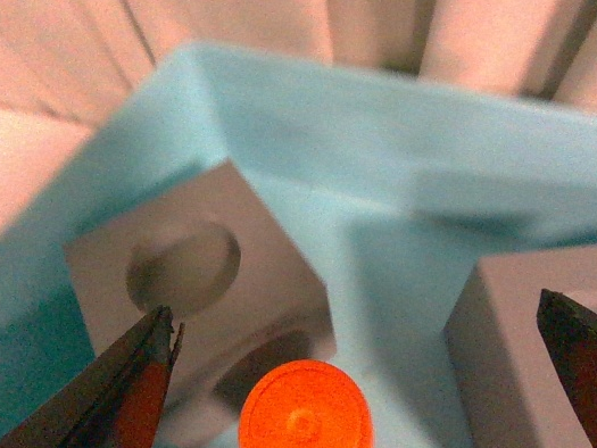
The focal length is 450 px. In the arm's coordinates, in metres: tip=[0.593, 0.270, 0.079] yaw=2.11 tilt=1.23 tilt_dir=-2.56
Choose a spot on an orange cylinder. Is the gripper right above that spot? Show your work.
Orange cylinder: at (306, 424)
Where the gripper would land: (341, 406)
Gap right in the image: about -0.013 m
Gap up in the image: about -0.005 m
Image right, in the arm's axes = (cos(yaw), sin(yaw)) = (cos(2.11), sin(2.11)) = (-0.513, 0.858)
Image up, in the arm's axes = (-sin(yaw), cos(yaw)) = (-0.858, -0.513)
Move = gap right * image right + gap up * image up = -0.013 * (-0.513, 0.858) + (-0.005) * (-0.858, -0.513) = (0.011, -0.009) m
Goal = tip + move = (0.593, 0.270) + (0.011, -0.009) = (0.604, 0.261) m
Distance to move = sqrt(0.011^2 + (-0.009)^2) = 0.014 m
Lined up (within 0.02 m)? 0.014 < 0.02, so yes
